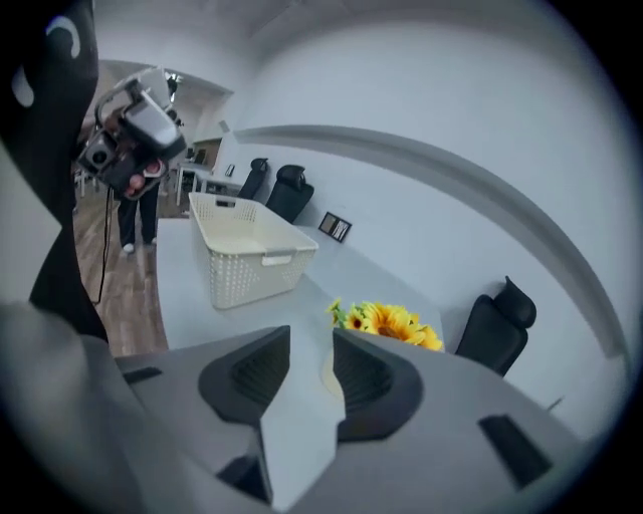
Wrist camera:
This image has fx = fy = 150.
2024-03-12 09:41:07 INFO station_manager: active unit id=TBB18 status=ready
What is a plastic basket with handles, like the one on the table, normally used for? It is normally used for holding, storing or carrying items such as laundry or household goods.
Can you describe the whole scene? A gripper with two dark fingers faces a white table holding a cream plastic basket, some yellow artificial-looking flowers and a small dark-framed object. Black chairs stand along the white wall, and another robotic device with a camera is visible on the left. Behind it, a person's legs can be seen on a wood-look floor.
Which is farther from the spot the photo was taken from, the spot at column 381, row 166 or the spot at column 259, row 171? The spot at column 259, row 171
The spot at column 206, row 182 or the spot at column 325, row 183: which one is nearer the camera? The spot at column 325, row 183
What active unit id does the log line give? The active unit id is TBB18.
Distance of the spot at column 406, row 188 from the lens? Measure in inches. Approx. 28.9 in
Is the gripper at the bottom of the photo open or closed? It is open.
depth of the basket located at column 250, row 259
Measure in inches. Approx. 8.9 in
